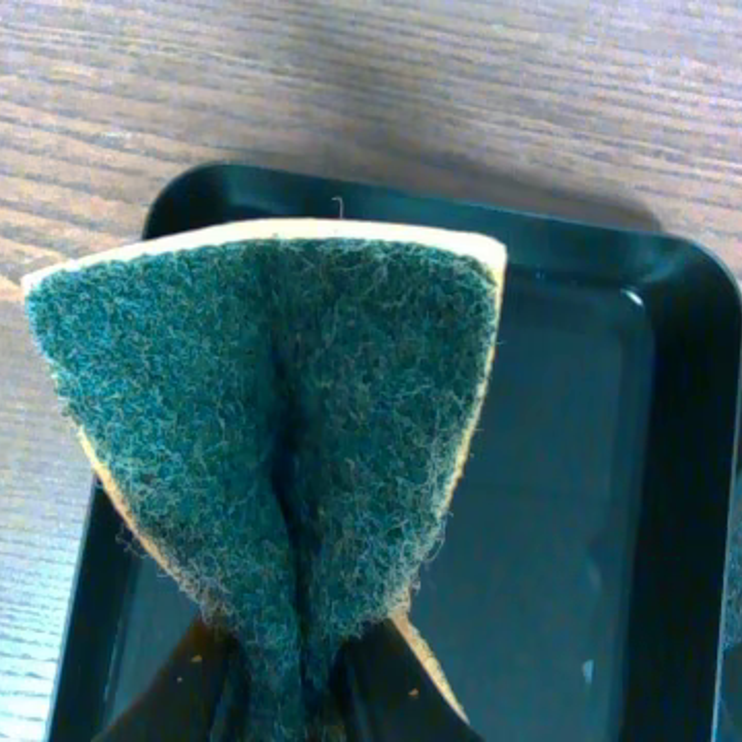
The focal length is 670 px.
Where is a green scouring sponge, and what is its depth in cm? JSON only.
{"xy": [268, 347], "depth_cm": 8.0}
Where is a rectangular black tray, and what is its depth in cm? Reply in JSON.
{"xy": [565, 606], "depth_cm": 23.0}
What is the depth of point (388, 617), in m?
0.077
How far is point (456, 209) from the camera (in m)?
0.213
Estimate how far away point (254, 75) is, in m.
0.254
